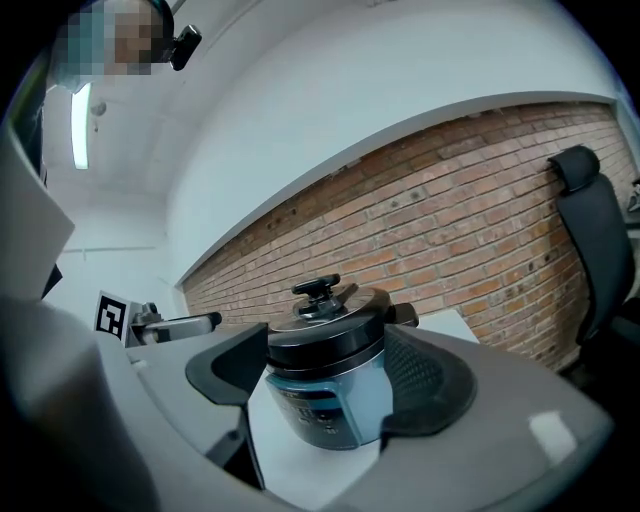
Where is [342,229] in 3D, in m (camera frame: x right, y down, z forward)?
(0.089, -0.096, 0.641)

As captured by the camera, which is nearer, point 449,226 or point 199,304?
point 449,226

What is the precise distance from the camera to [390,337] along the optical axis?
75 mm

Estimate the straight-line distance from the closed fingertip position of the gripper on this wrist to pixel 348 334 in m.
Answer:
0.076

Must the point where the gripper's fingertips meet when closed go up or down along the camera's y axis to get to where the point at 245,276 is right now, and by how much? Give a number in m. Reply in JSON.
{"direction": "down", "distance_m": 0.121}

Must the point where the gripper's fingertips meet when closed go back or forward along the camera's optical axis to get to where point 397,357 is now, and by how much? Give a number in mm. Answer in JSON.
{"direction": "back", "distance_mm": 39}

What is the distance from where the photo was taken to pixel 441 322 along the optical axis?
402 millimetres

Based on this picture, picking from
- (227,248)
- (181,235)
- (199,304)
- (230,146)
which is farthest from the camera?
(199,304)

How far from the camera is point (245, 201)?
2.413 ft

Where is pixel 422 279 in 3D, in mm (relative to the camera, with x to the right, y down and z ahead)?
(376, 104, 499)

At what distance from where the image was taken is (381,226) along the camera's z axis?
56.5cm

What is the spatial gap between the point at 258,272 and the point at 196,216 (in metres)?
0.866

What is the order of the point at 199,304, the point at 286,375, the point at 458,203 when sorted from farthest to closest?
the point at 199,304 > the point at 458,203 > the point at 286,375

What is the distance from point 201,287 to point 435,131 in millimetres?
2292

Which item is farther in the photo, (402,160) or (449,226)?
(402,160)

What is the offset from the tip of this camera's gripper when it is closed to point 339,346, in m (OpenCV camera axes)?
(0.027, 0.054, 0.046)

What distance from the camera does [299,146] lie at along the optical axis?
22.22 inches

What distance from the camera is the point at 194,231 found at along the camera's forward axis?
1131mm

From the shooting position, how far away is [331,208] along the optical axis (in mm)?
661

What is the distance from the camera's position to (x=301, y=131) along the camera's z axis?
557mm

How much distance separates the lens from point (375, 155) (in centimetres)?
55.5

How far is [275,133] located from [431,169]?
730 mm

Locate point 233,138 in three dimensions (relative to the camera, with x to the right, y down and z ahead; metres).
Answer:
(-0.618, -0.792, 0.814)

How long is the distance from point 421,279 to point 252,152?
1027mm

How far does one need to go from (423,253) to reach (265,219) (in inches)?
32.51

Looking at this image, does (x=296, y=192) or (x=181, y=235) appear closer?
(x=296, y=192)

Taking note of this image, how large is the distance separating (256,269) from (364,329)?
0.889 m
